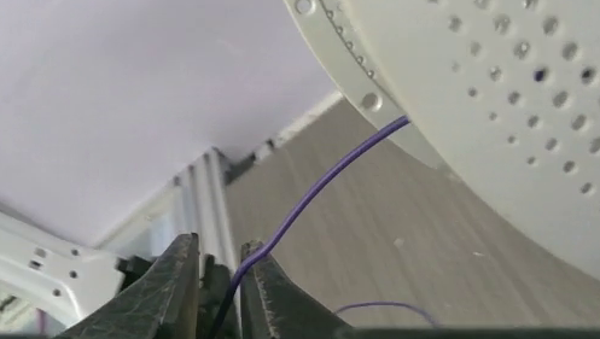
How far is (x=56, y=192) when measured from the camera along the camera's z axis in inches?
28.26

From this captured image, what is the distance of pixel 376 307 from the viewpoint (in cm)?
44.1

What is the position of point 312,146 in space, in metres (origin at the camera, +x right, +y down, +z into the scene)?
(0.012, -0.026, 0.610)

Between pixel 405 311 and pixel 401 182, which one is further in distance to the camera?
pixel 401 182

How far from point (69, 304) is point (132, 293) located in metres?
0.331

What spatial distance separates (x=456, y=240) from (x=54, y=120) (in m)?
0.508

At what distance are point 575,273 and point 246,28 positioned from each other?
1.446 ft

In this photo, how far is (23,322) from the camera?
31.13 inches

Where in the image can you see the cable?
(325,181)

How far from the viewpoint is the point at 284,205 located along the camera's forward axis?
1.901ft

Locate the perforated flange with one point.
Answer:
[569,72]

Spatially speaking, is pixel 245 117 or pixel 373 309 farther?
pixel 245 117

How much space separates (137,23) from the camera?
0.602 metres

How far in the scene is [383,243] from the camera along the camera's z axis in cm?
47.3

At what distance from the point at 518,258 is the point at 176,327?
351 mm

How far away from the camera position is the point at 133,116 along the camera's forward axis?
2.221 ft

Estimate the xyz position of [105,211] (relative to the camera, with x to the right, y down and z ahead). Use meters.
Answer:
(-0.296, 0.064, 0.762)

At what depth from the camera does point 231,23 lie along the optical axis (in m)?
0.633

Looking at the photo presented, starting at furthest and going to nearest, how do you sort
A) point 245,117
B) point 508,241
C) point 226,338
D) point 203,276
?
point 245,117 > point 203,276 > point 226,338 > point 508,241
